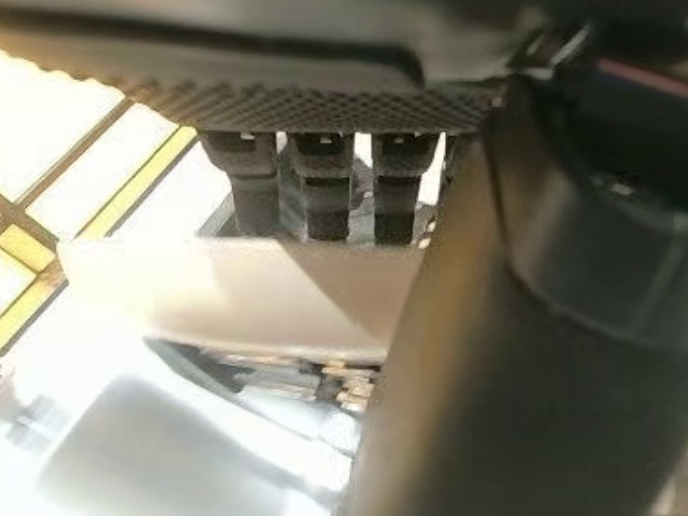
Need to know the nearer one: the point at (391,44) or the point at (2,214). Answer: the point at (391,44)
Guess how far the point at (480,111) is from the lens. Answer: 70 mm
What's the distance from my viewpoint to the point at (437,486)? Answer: 66 mm
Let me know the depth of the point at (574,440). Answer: 58 mm
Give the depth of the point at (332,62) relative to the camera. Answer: 62 mm
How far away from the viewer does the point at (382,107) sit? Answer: 74 mm
